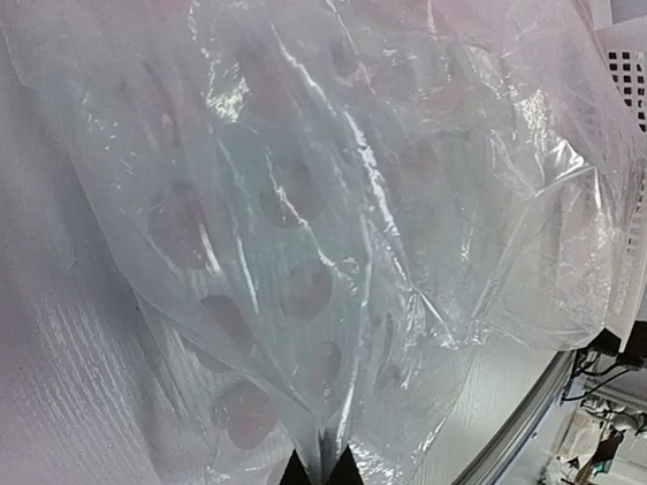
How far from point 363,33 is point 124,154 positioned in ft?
0.36

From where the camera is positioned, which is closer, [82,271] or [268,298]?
[82,271]

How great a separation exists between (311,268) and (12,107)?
4.68 inches

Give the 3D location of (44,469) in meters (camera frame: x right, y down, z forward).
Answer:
(-0.099, 0.080, 0.098)

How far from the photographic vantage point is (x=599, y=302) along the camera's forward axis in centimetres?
32.2

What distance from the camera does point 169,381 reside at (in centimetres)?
12.7

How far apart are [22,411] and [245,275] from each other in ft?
0.30

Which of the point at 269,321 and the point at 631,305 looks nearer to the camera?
the point at 269,321

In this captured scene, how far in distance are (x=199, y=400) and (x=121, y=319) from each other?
0.150 ft

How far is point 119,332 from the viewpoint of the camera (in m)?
0.11

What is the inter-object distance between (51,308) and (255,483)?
12.7 centimetres

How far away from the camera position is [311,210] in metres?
0.15

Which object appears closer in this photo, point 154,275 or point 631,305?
point 154,275

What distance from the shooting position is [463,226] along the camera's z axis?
0.23m

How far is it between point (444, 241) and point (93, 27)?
7.73 inches

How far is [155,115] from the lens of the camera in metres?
0.11

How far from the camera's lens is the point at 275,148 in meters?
0.14

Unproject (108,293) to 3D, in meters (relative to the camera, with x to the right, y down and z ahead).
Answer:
(-0.066, 0.016, 0.108)

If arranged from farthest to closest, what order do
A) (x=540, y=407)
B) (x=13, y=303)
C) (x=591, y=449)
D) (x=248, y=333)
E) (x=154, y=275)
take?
1. (x=591, y=449)
2. (x=540, y=407)
3. (x=248, y=333)
4. (x=154, y=275)
5. (x=13, y=303)

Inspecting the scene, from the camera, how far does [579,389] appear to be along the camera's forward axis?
69.2 centimetres

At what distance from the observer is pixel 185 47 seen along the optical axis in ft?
0.35

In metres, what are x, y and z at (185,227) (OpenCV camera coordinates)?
(-0.043, -0.005, 0.119)

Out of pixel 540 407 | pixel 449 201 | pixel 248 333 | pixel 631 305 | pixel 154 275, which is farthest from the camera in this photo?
pixel 540 407
